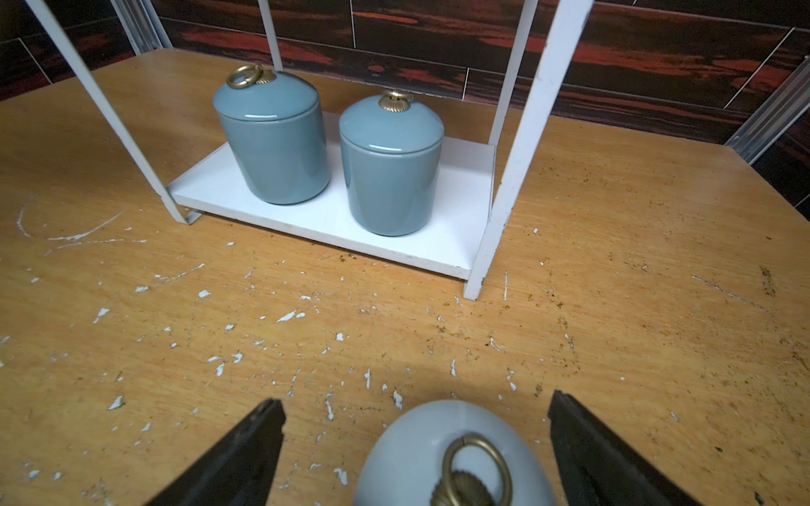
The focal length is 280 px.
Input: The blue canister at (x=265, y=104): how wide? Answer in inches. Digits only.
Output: 2.9
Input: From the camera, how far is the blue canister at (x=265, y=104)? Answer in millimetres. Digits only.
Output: 204
